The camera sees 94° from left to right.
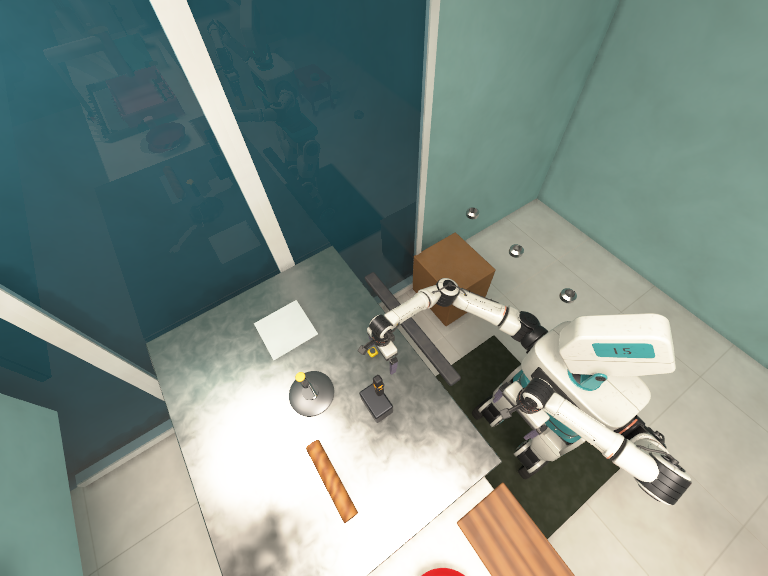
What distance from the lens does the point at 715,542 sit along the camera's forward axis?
1902 mm

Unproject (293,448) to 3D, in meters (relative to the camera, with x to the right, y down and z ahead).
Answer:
(-0.343, 0.608, 1.360)

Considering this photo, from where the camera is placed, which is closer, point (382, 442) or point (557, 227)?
point (382, 442)

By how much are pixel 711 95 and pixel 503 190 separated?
126.1 cm

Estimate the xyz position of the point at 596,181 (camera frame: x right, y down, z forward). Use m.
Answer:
(1.630, -0.817, 2.752)

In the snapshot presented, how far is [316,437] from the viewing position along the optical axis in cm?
137.8

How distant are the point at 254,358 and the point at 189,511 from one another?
1241mm

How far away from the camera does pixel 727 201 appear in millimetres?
2116

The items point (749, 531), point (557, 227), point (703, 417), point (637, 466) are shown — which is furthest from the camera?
point (557, 227)

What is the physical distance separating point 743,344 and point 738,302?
33.7 centimetres

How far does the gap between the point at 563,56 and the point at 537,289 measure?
1.545 m

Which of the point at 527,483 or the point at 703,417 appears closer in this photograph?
the point at 527,483

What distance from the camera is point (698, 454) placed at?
2.131 meters

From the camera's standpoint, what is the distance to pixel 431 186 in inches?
89.72

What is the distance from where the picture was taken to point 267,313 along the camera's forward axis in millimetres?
1687

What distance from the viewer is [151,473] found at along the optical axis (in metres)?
2.191

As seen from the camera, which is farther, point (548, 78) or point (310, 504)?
point (548, 78)

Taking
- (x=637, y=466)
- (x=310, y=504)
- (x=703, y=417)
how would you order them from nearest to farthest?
1. (x=637, y=466)
2. (x=310, y=504)
3. (x=703, y=417)

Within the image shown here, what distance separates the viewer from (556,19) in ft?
6.192

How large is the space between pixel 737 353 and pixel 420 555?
104.80 inches

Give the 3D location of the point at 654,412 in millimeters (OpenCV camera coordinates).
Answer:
(1712, 788, 2270)

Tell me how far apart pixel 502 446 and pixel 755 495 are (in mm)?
1385

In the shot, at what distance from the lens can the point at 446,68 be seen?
1.699 metres
